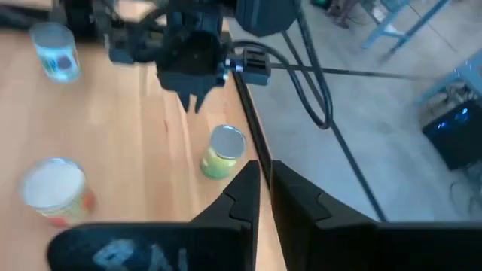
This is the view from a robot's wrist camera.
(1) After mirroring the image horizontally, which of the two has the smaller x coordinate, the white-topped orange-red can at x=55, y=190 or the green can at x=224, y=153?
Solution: The green can
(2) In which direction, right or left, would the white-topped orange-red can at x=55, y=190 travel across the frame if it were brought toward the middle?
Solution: Right
